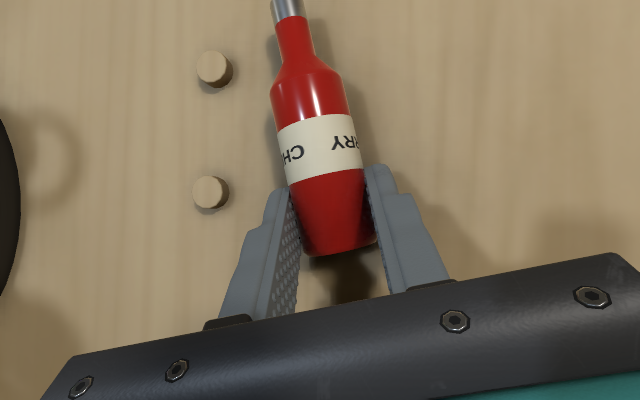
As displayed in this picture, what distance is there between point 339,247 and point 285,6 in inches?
3.97

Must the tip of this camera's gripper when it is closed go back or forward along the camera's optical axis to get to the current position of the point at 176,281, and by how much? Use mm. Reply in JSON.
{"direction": "forward", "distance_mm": 19}

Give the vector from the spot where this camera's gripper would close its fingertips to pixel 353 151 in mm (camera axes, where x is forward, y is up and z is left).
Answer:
(-18, 17, -8)

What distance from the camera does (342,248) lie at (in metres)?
0.128

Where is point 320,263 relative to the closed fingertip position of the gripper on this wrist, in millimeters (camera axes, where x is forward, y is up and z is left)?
(8, -32, 5)

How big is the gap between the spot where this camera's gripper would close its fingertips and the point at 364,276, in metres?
0.040

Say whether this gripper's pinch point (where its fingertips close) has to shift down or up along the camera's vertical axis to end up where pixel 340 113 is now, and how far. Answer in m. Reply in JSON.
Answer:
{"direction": "up", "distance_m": 0.032}

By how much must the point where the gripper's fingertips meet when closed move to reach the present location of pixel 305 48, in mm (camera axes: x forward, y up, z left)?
(-12, 61, 11)

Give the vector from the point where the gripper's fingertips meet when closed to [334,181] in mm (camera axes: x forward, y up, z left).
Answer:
(-24, 5, 0)

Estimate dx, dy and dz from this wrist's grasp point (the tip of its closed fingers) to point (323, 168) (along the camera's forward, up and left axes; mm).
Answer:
(-24, 10, 4)

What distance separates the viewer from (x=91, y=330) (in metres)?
0.179

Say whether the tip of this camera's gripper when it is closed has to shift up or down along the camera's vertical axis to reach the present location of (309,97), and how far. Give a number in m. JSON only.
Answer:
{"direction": "up", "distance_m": 0.037}

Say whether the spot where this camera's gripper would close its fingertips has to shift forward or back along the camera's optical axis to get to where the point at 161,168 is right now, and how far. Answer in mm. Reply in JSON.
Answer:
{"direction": "forward", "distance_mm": 22}

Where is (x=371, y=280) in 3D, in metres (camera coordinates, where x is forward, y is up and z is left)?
(0.157, -0.037, -0.024)

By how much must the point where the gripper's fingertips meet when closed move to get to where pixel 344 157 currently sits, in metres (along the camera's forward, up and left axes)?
(-0.022, 0.014, -0.004)

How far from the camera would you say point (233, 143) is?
16.9cm

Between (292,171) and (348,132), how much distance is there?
2.7 centimetres

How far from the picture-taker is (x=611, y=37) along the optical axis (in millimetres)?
143

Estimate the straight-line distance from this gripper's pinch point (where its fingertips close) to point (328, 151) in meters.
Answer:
0.029

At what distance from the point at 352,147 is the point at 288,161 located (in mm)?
26
